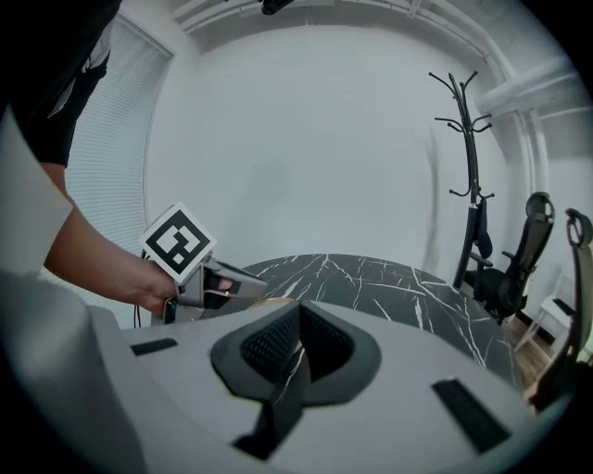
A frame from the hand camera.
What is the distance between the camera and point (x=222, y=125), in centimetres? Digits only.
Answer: 75.1
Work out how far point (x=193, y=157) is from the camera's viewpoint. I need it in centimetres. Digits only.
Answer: 81.2
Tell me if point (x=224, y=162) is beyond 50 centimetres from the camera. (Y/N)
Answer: Y
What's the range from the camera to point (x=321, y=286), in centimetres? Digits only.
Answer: 39.6
